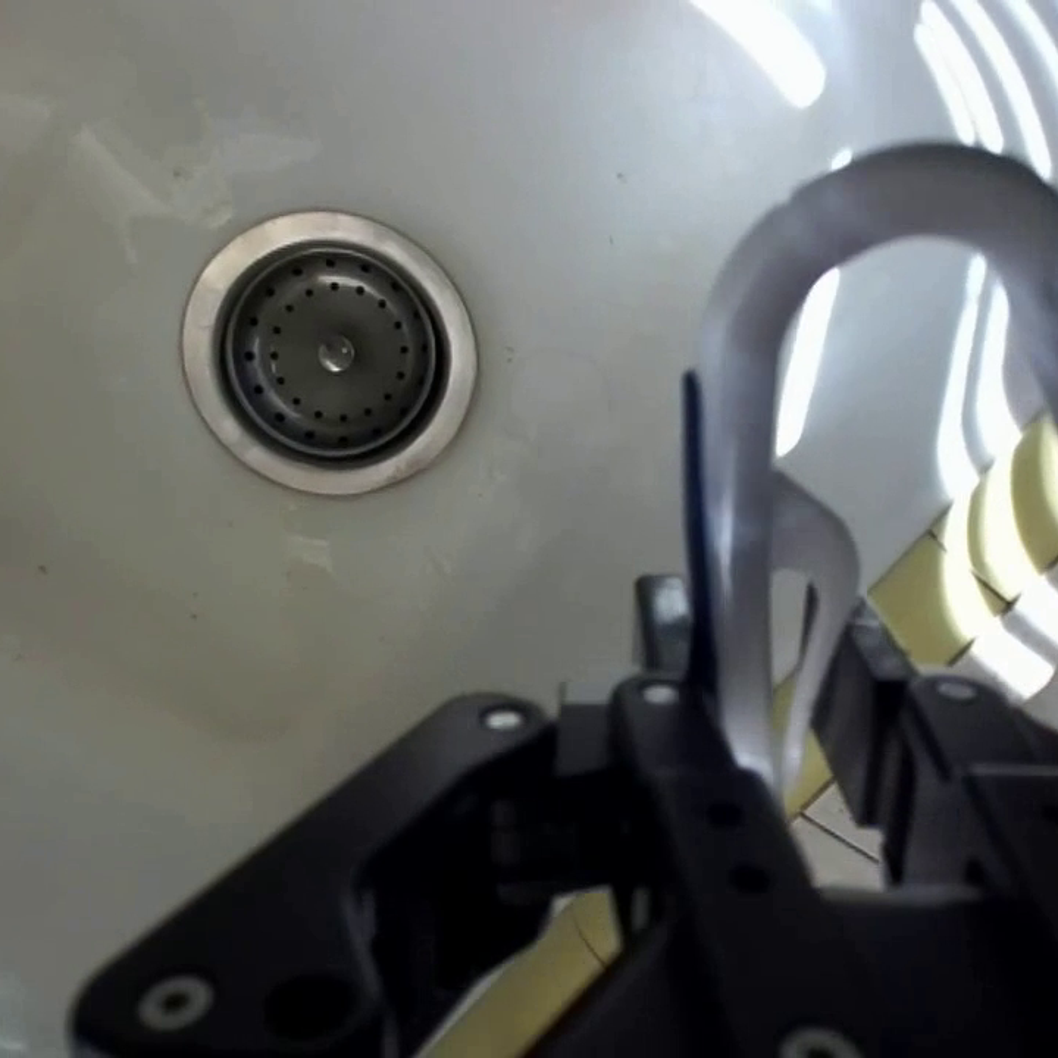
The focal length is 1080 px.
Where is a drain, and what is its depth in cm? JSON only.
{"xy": [332, 365], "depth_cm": 41.9}
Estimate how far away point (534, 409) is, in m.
0.417
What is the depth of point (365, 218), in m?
0.390
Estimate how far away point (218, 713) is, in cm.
45.6
